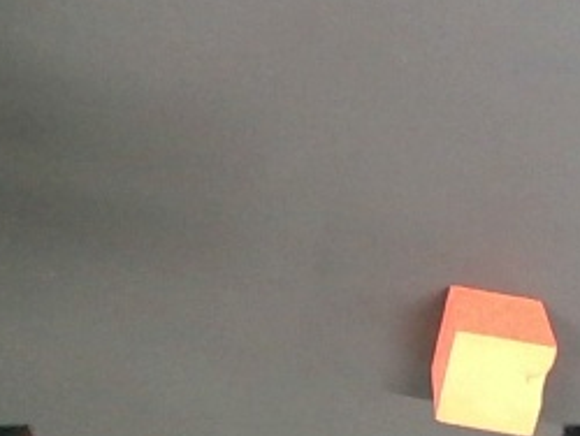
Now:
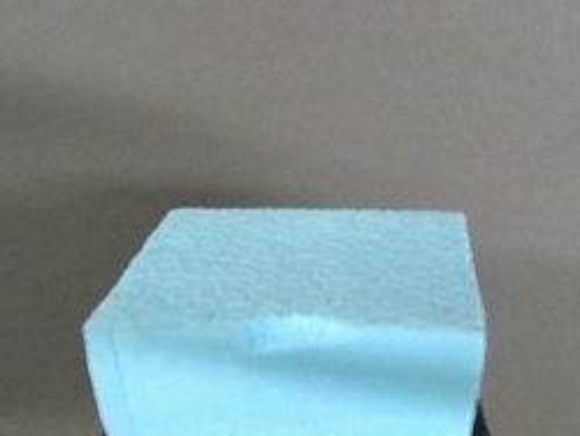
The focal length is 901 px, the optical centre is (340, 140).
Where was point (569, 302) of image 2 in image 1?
out of view
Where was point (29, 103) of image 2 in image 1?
out of view
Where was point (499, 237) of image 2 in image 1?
out of view
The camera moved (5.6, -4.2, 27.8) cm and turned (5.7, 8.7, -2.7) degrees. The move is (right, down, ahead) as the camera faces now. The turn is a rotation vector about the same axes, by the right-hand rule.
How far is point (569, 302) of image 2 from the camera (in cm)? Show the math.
Same point in image 1: out of view, so can't triangulate
Estimated depth ≈ 27.5 cm
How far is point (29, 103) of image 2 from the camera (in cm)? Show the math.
Same point in image 1: out of view, so can't triangulate
Estimated depth ≈ 25.0 cm
